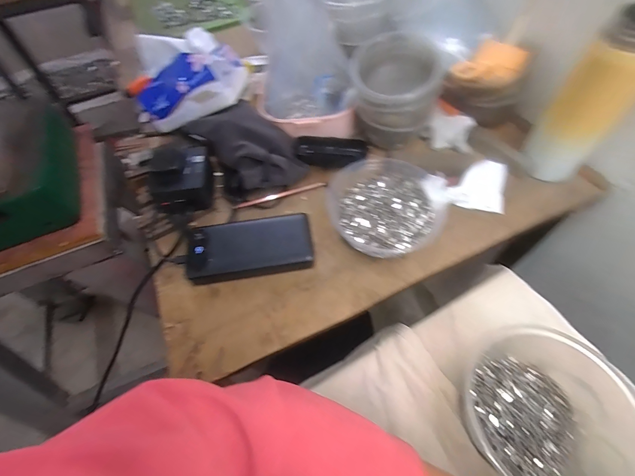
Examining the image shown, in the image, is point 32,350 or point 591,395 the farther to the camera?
point 32,350

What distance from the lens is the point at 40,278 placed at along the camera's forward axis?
0.51 metres

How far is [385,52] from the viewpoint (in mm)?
426

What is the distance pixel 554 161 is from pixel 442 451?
1.260 ft

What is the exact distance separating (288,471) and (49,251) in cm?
49.1

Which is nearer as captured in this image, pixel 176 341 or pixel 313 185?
pixel 176 341

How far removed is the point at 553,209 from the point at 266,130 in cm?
40.5

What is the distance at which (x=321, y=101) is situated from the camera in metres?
0.48

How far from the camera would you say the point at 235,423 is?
19.5cm

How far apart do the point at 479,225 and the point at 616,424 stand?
23.9 cm

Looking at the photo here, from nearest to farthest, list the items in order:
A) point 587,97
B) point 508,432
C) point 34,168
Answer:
point 508,432 < point 587,97 < point 34,168

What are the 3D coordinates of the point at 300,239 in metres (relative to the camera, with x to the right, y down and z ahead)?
(-0.021, 0.002, 0.391)

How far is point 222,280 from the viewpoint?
1.237 feet

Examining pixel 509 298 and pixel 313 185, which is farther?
pixel 313 185

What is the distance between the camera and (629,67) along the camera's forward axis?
1.030 ft

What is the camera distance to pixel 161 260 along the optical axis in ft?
1.30

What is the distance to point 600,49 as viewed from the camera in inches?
12.40

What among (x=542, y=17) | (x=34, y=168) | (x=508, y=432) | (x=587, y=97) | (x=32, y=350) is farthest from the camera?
(x=32, y=350)

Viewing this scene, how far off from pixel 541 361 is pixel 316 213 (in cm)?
31.5

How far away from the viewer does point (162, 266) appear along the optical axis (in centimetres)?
39.4

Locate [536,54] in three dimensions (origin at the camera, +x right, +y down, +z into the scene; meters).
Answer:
(0.290, -0.244, 0.411)

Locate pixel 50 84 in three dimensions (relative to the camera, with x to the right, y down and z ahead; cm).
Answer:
(-163.2, -94.2, 189.9)

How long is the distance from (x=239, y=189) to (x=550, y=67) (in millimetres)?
447
